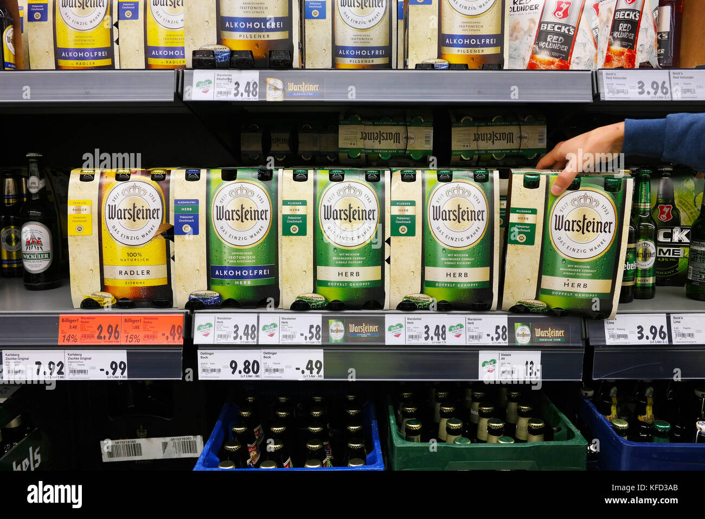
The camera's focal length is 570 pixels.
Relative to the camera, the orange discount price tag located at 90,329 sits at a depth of 868 mm.
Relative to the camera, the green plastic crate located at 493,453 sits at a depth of 929 mm.
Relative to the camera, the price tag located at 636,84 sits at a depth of 855 mm.
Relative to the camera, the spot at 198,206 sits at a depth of 899 mm.
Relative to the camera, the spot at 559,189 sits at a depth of 874 mm.
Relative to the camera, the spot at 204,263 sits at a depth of 904 mm.
